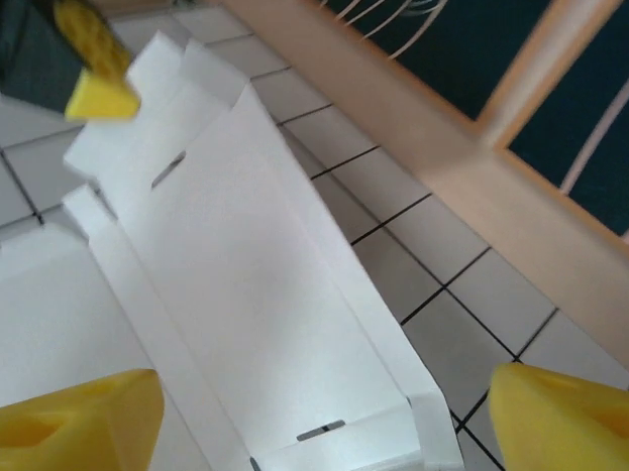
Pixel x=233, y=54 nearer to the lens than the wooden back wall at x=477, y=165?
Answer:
No
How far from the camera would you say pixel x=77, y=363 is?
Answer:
26.5 cm
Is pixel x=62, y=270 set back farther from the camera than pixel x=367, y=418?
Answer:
Yes
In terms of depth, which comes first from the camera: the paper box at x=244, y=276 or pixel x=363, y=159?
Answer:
The paper box at x=244, y=276
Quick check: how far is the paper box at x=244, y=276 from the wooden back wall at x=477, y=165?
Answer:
32.5 cm
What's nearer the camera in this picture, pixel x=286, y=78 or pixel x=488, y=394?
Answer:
Pixel x=488, y=394
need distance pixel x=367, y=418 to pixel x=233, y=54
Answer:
56.5 cm
